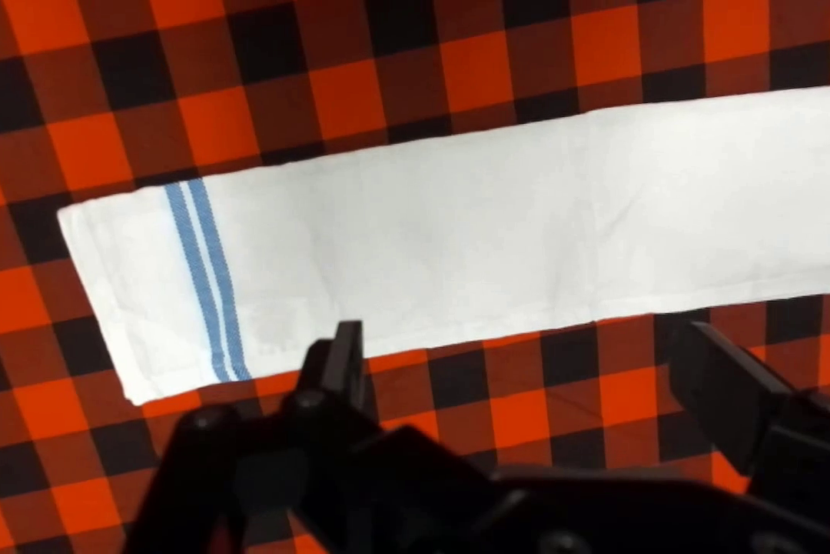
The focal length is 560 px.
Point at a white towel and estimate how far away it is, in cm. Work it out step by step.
Pixel: (628, 210)
Edge pixels: (477, 133), (508, 334)
Apparent size = sqrt((508 - 477)**2 + (334 - 133)**2) = 203 px
True size ~ 13.5 cm
Distance = focal length * true size / apparent size = 560 * 13.5 / 203 = 37.2 cm
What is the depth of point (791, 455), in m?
0.094
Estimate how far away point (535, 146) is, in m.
0.355
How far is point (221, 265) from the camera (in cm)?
36.7
